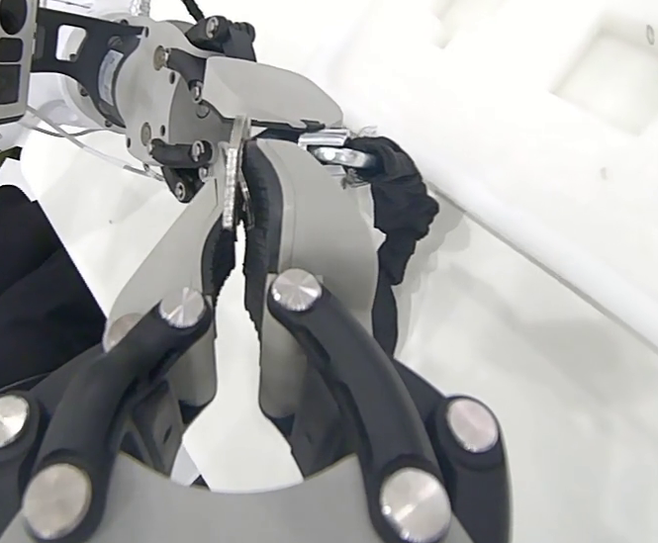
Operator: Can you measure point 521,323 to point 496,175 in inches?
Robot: ~3.5 in
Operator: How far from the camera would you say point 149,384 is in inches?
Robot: ~3.0 in
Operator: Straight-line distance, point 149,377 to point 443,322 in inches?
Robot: ~10.2 in
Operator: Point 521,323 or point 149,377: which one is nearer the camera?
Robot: point 149,377
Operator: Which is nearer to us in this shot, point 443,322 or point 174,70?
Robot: point 174,70
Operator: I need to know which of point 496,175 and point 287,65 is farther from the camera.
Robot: point 287,65
